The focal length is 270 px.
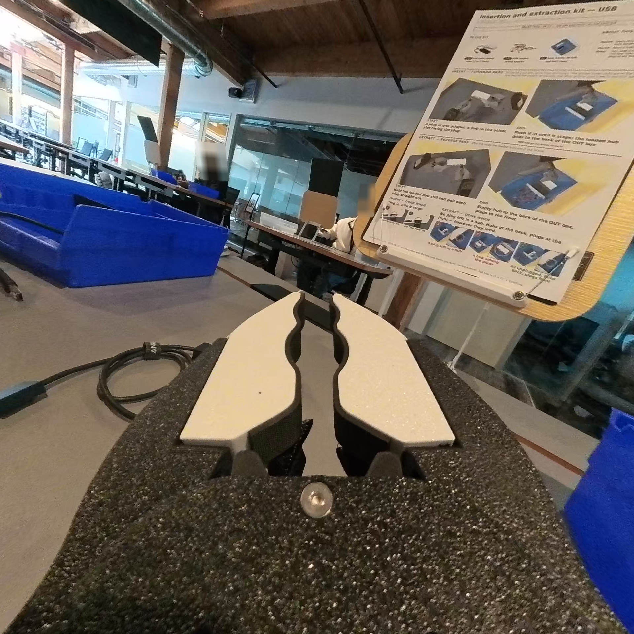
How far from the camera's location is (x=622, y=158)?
0.33 meters

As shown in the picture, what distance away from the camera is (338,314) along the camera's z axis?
109 millimetres

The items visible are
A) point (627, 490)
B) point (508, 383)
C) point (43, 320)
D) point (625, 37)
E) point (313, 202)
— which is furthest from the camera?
point (508, 383)

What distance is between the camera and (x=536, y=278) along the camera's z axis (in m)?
0.35

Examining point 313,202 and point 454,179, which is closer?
point 454,179

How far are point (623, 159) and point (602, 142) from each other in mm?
35

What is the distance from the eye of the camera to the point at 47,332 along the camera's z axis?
0.780ft

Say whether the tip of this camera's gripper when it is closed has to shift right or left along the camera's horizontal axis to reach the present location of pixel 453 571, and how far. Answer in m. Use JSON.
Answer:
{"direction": "right", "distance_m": 0.021}

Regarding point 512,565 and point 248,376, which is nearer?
point 512,565

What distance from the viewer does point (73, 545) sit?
1.81 inches

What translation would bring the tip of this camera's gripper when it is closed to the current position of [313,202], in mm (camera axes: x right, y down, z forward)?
(-27, -877, 1913)

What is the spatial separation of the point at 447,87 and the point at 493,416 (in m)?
0.58

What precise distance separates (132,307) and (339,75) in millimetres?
5127

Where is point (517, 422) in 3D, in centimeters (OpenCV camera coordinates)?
(29.1, 15.3, 38.6)

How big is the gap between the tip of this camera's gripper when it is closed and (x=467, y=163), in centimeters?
41.5

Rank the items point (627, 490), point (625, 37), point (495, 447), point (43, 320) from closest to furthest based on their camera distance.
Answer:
point (495, 447) → point (627, 490) → point (43, 320) → point (625, 37)

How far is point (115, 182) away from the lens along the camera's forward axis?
415.9 centimetres

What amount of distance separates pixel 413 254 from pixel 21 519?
45.0cm

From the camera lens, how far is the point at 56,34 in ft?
16.01

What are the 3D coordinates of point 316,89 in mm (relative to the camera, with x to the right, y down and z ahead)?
(-3, -3638, 4263)

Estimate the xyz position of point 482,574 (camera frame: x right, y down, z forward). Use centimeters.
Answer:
(2.5, 3.9, 4.0)

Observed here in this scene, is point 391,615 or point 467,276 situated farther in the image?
point 467,276

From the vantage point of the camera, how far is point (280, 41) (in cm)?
426.5

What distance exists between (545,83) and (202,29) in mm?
5886

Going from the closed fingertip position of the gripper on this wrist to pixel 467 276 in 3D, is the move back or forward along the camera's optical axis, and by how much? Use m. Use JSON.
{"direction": "forward", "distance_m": 0.221}

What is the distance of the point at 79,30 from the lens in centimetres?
474.4

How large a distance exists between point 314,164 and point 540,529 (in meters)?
2.26
